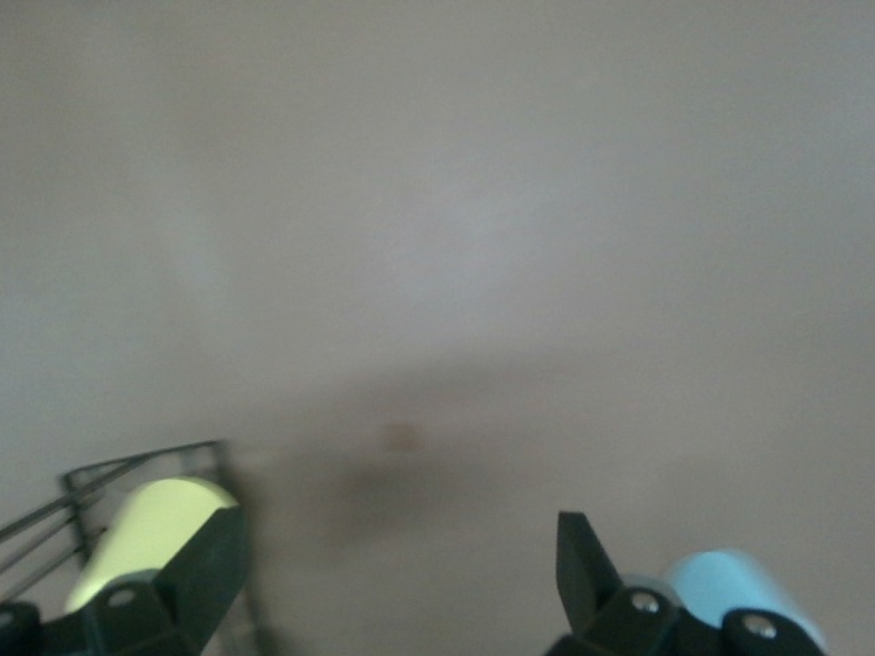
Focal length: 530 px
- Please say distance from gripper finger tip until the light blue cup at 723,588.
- 35.3 centimetres.
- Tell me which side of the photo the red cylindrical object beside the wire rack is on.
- The cylindrical object beside the wire rack is pale yellow, not red, and it is on the left.
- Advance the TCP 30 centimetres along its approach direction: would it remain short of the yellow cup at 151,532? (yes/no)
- No.
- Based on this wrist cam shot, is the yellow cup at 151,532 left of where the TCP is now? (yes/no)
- Yes.
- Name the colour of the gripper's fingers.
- black
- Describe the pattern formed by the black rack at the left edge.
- open grid of thin bars
